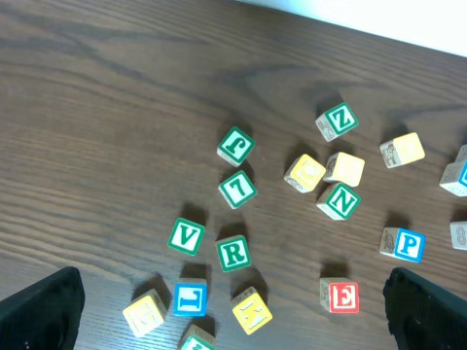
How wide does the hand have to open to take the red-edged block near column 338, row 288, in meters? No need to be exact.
0.04 m.
